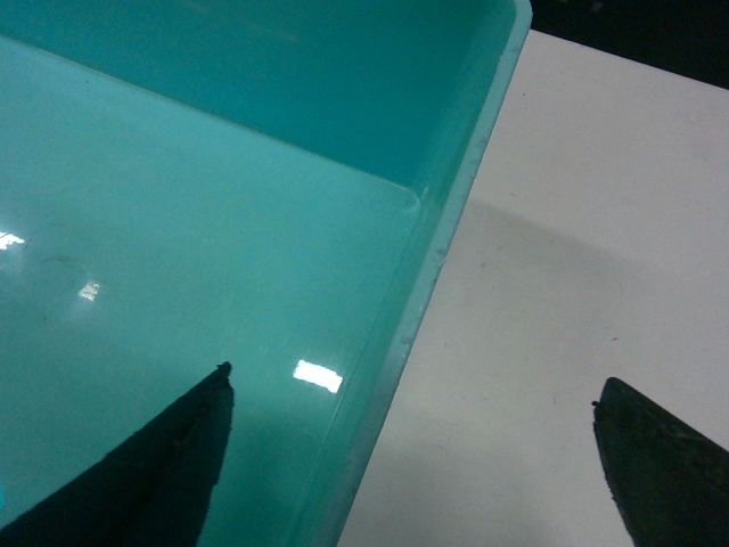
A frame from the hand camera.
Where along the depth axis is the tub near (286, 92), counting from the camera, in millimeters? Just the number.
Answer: 189
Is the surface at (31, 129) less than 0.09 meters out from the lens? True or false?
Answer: false
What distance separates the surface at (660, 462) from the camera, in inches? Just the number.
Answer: 3.1
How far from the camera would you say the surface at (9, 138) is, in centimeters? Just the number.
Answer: 20.6
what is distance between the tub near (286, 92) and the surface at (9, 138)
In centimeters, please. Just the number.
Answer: 13.1
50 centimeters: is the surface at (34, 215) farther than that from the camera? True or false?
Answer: false
